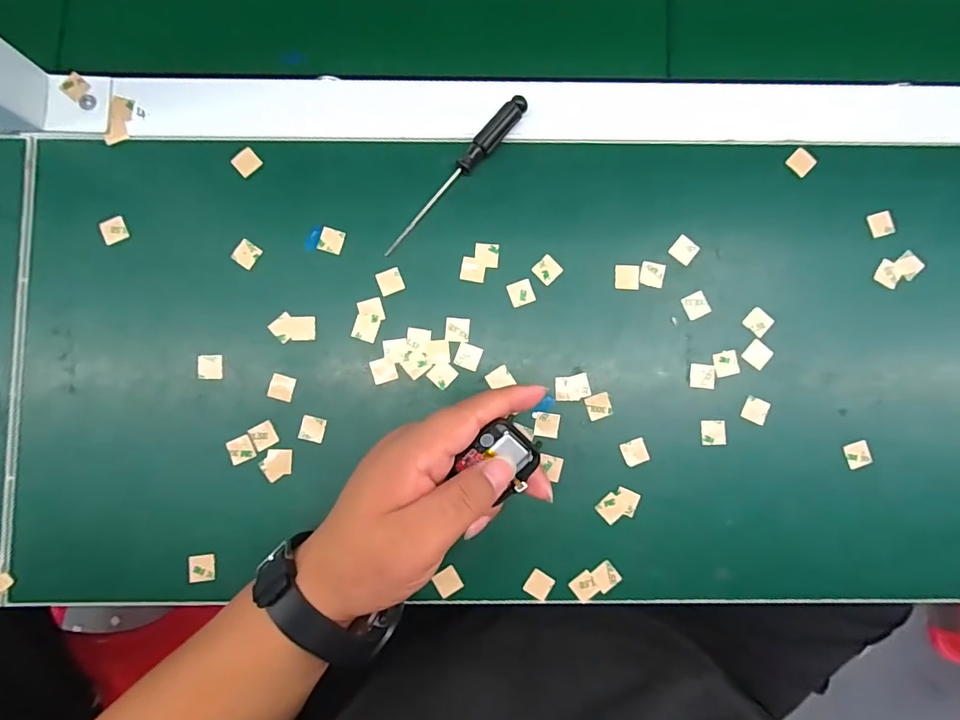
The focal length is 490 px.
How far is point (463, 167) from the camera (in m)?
0.308
